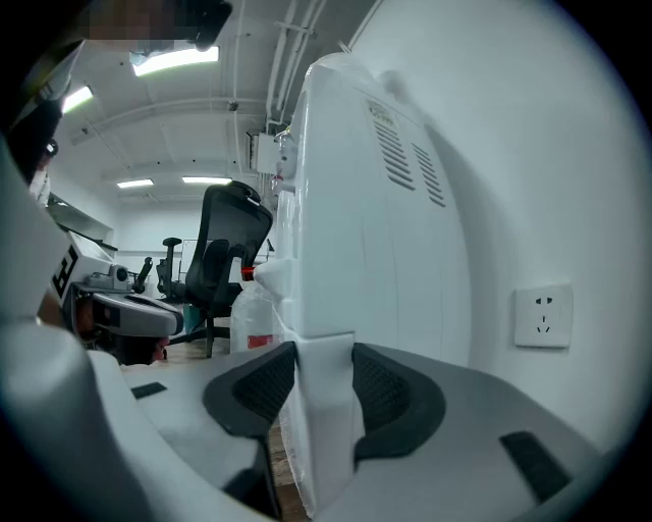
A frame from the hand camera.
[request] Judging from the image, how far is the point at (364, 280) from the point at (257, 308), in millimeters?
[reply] About 533 mm, straight-line.
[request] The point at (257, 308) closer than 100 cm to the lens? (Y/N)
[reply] Y
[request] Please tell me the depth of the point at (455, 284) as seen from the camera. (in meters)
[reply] About 0.153 m.
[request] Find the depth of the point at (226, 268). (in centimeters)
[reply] 77.5 cm.
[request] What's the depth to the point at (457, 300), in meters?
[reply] Estimated at 0.152 m.
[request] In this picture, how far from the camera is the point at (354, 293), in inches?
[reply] About 4.4 in from the camera.
